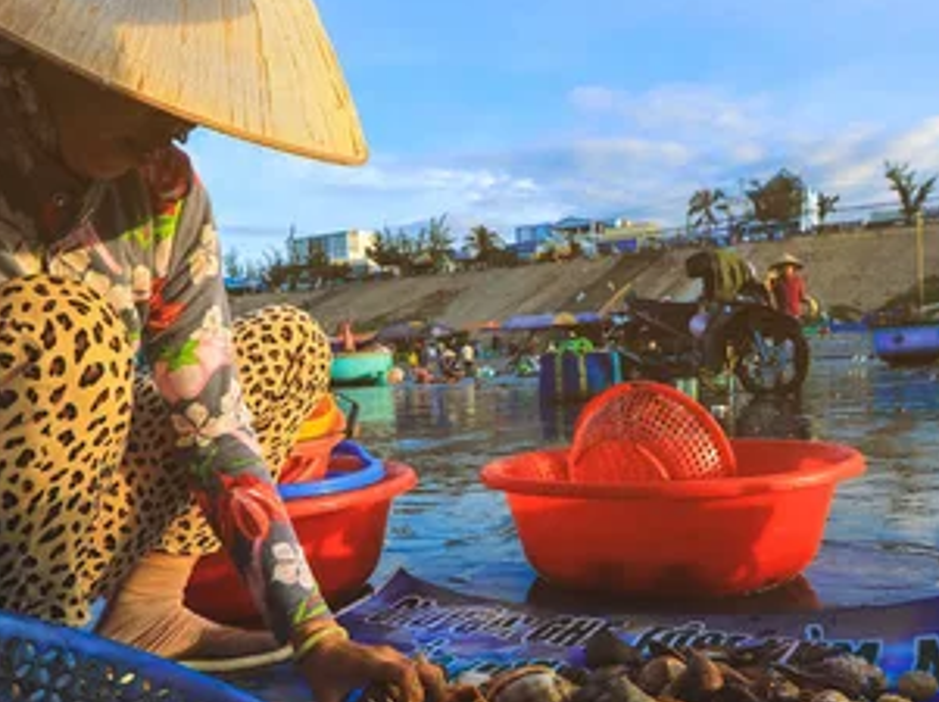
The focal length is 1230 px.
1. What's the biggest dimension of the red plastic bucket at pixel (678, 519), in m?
0.44 meters.
